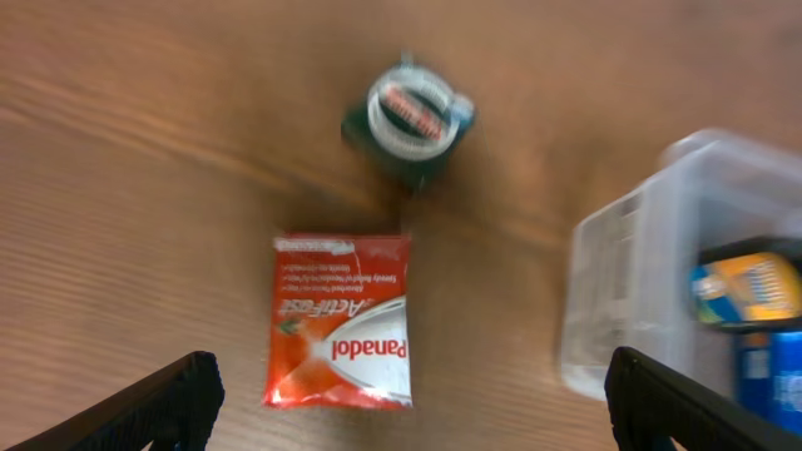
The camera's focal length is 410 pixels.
(1) How far past the fingertips, in the pointing direction, is the blue box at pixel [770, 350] (metres)? No need to be exact. Return JSON.
Solution: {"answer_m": 0.11}
(2) Does the blue box appear on the left or right relative to the tool tip? Return JSON.
Solution: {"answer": "right"}
